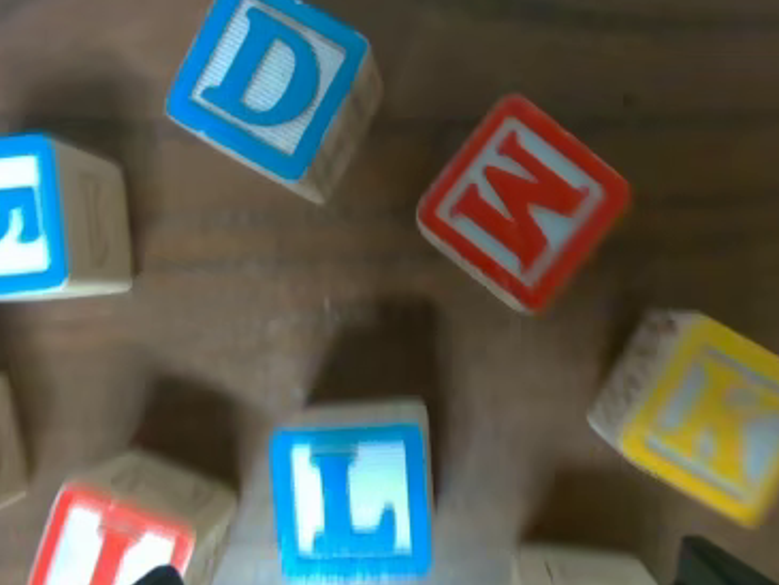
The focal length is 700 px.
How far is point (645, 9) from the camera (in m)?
0.156
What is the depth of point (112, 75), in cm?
16.2
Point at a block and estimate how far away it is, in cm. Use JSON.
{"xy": [709, 408], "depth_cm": 13.0}
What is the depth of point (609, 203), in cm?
12.9
